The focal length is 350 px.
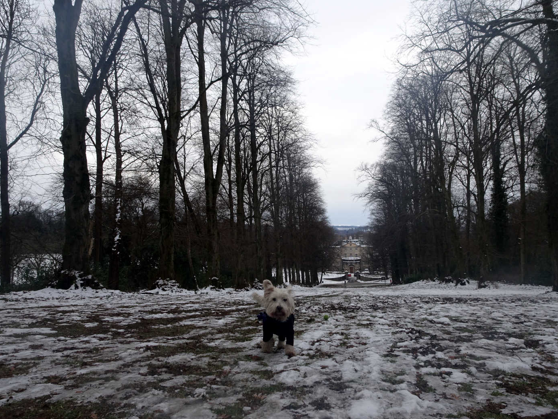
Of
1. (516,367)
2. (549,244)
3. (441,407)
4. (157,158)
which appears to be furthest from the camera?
(157,158)

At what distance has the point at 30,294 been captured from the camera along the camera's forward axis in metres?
9.86

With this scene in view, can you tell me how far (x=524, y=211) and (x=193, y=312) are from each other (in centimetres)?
2225

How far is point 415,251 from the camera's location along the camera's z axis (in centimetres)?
3897

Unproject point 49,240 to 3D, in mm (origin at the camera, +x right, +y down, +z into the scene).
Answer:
(-12312, 1646, 18567)

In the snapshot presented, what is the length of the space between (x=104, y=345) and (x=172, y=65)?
1275 cm

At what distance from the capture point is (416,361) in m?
3.59

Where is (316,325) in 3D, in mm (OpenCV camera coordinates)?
(652, 2008, 6063)

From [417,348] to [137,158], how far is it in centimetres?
1630

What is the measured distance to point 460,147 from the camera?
22.0 m

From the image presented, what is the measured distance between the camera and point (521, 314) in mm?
7197

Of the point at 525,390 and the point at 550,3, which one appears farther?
the point at 550,3

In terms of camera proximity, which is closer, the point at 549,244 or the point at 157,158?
the point at 549,244

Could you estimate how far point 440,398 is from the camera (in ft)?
8.52

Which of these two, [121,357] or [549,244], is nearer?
[121,357]

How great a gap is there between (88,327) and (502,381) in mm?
5324

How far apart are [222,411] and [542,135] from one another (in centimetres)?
899

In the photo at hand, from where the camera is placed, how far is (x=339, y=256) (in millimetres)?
59747

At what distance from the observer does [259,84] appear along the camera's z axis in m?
18.2

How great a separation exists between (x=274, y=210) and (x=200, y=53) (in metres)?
17.0

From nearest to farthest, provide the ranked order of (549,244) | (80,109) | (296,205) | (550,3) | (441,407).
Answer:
(441,407)
(550,3)
(80,109)
(549,244)
(296,205)

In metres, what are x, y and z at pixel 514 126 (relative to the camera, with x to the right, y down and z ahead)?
(4.90, -1.74, 7.27)

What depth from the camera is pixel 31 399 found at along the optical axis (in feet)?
8.17
